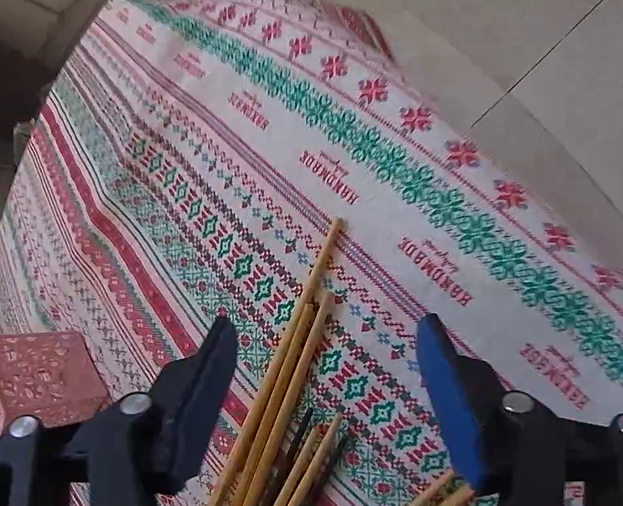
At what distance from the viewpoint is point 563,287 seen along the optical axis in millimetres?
138

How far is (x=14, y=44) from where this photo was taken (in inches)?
29.60

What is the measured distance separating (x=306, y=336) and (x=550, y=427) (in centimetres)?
14.2

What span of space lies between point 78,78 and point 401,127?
340mm

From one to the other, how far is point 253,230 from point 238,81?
95 millimetres

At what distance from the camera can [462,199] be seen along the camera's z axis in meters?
0.162

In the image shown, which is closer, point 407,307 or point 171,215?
point 407,307

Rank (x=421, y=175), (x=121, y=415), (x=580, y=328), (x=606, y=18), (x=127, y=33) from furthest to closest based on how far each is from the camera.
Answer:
1. (x=606, y=18)
2. (x=127, y=33)
3. (x=421, y=175)
4. (x=580, y=328)
5. (x=121, y=415)

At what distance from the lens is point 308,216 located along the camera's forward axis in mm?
202

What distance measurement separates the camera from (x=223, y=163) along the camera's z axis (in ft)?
0.762

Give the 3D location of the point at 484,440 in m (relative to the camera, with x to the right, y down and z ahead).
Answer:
(0.034, 0.038, 0.070)

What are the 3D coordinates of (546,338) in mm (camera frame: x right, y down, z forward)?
(95, 37, 143)

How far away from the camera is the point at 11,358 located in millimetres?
238

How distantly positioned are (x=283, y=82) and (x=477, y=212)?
0.425 feet

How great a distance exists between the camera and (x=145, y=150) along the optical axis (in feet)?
0.859

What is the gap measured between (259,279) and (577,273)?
156mm

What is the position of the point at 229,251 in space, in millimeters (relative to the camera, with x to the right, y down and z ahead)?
(-46, 0, 225)

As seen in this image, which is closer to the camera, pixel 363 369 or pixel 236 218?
pixel 363 369

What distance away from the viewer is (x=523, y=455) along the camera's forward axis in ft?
0.202

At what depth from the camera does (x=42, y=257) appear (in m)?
0.344

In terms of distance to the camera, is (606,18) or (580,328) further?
(606,18)

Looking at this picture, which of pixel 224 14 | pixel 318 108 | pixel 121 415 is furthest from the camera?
pixel 224 14

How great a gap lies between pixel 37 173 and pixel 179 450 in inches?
16.62
